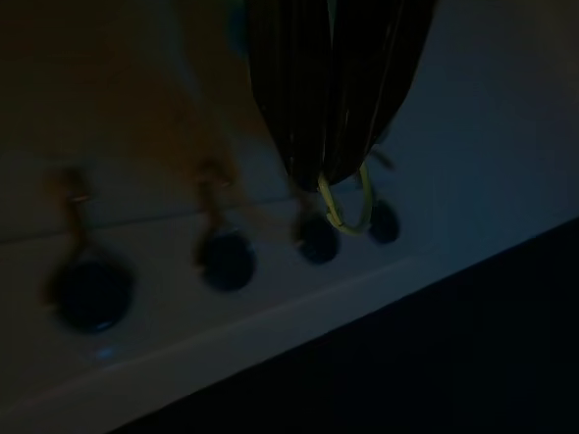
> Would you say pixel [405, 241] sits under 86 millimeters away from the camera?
no
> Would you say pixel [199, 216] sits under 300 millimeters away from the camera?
yes
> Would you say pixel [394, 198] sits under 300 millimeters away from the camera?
yes
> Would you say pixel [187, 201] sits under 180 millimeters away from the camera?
yes
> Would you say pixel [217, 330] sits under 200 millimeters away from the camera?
yes
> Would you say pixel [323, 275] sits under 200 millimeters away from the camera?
yes
